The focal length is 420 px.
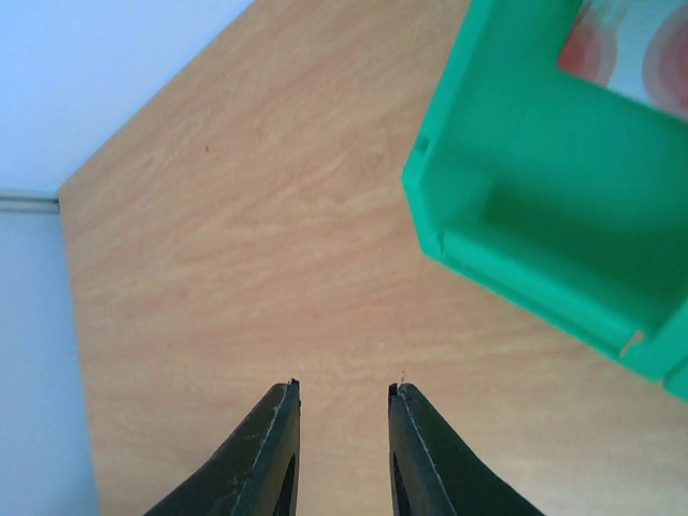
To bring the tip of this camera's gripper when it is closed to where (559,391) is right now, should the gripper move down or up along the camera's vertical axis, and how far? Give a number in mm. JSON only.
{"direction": "down", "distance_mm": 38}

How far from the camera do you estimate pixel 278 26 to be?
34.2 centimetres

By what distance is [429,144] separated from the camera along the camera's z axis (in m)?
0.179

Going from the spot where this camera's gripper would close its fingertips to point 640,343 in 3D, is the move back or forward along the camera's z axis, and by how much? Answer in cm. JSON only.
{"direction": "forward", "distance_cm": 6.7}

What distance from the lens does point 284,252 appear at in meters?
0.350

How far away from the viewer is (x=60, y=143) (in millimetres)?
546

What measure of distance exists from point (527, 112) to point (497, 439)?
0.598ft

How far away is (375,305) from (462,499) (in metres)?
0.242

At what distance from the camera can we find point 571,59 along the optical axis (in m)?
0.201

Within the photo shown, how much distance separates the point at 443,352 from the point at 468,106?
14.9 centimetres

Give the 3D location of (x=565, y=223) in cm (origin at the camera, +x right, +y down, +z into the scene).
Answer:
(11.5, -1.6, 21.5)

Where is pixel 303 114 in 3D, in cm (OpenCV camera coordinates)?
(-2.9, -10.9, 32.9)

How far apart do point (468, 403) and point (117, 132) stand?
1.710ft

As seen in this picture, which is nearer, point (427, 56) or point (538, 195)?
point (538, 195)

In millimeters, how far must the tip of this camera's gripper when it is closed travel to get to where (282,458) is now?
22

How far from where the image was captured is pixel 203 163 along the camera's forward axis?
41.7 centimetres

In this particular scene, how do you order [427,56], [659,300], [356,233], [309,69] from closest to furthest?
[659,300], [427,56], [356,233], [309,69]

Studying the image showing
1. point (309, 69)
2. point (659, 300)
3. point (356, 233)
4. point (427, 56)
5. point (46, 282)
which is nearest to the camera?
point (659, 300)

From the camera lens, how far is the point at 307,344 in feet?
1.105

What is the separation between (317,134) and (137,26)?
20.0cm

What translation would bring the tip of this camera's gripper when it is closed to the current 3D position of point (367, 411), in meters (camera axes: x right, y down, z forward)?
(0.018, 0.078, 0.207)

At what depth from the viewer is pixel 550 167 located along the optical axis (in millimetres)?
218

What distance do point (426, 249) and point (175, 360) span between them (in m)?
0.355

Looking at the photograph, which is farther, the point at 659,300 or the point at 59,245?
the point at 59,245

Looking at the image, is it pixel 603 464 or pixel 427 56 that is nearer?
pixel 603 464

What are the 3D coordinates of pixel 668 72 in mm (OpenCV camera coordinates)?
(139, -78, 178)

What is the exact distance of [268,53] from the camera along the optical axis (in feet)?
1.153
